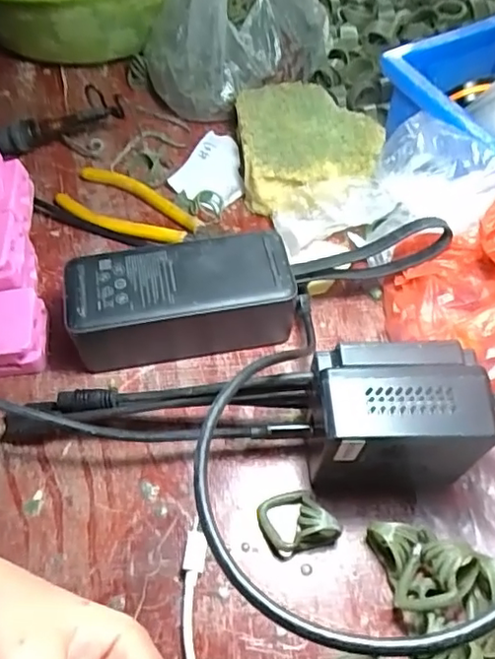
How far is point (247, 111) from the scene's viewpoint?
433 mm

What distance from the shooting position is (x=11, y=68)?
0.52 metres

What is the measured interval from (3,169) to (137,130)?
0.394 ft

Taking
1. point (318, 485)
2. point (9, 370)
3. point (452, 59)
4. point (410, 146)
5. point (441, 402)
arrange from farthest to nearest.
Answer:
point (452, 59)
point (410, 146)
point (9, 370)
point (318, 485)
point (441, 402)

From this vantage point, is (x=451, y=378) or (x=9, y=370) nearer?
(x=451, y=378)

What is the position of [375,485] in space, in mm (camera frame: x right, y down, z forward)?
(66, 80, 310)

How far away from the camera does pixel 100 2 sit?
1.449 ft

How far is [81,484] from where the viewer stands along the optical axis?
0.32 m

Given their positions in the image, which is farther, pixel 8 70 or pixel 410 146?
pixel 8 70

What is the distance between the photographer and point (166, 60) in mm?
453

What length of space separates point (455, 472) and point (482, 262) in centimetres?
13.4

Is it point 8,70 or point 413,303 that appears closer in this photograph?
point 413,303

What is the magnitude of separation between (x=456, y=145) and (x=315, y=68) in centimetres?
17.5

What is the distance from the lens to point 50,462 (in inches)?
12.84

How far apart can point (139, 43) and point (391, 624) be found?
1.487 ft

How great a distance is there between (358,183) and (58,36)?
26.9 centimetres

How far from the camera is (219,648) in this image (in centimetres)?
28.0

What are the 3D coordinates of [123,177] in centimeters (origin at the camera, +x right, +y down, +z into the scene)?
(-9.3, -11.4, 43.6)

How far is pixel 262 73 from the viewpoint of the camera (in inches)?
17.61

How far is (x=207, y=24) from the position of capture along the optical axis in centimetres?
41.8

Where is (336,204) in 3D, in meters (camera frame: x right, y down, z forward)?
(0.060, -0.085, 0.400)

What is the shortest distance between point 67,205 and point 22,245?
0.208ft

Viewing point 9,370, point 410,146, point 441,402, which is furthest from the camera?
point 410,146
